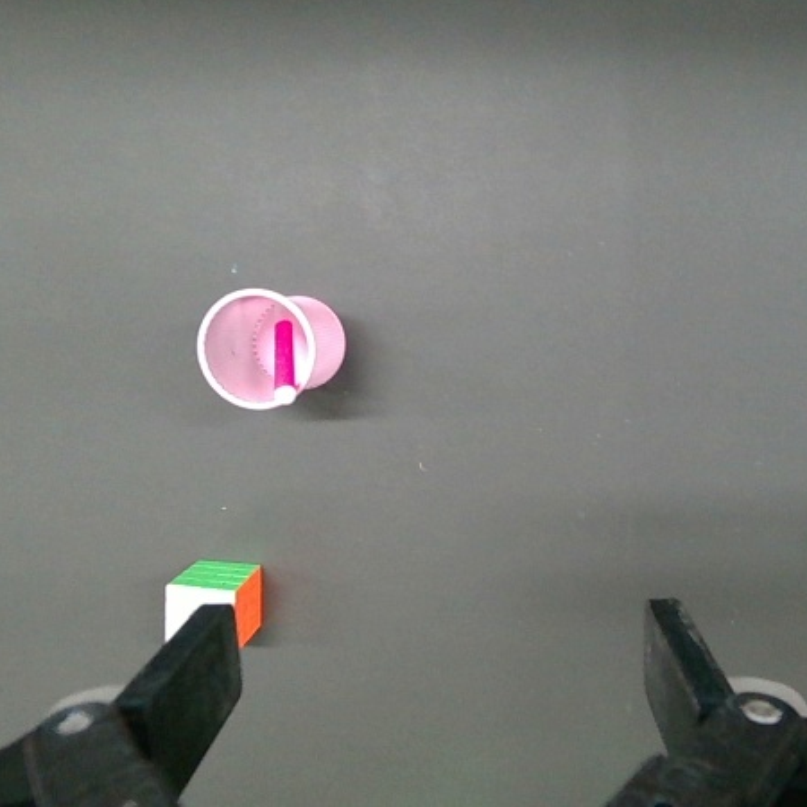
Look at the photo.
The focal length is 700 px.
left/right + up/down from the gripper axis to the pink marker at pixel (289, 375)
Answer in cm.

Left 14.0 centimetres and up 3.7 centimetres.

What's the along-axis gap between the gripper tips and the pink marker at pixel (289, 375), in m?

0.365 metres.

